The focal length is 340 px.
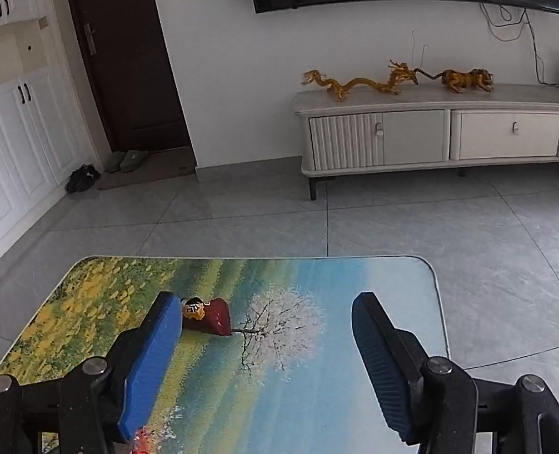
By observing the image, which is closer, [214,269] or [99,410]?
[99,410]

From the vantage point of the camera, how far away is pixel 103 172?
2356mm

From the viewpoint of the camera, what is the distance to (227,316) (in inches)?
15.13

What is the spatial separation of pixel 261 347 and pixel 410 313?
17.1 cm

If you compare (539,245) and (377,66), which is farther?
(377,66)

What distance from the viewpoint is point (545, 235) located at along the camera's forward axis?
3.376 feet

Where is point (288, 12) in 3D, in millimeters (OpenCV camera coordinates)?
(48, -937, 1288)

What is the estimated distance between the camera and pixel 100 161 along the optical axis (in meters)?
2.372

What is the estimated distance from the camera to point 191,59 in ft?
4.855

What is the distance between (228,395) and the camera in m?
0.314

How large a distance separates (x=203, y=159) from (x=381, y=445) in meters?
1.736

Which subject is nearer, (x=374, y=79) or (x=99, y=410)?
(x=99, y=410)

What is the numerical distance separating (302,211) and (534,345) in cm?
104.2

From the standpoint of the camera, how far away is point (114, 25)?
75.70 inches

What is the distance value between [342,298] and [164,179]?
184.1 centimetres

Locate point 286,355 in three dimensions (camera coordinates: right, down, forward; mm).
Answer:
(8, 136, 346)

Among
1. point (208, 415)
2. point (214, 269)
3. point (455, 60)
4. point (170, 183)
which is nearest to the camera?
point (208, 415)

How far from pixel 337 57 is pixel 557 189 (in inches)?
48.87

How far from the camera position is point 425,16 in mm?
1221

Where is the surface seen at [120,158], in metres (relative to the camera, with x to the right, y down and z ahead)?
(-1.201, -0.509, 2.352)

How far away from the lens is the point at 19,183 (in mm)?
1707

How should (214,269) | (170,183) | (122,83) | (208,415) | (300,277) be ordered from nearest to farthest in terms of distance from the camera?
(208,415), (300,277), (214,269), (170,183), (122,83)

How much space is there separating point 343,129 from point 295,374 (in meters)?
1.144
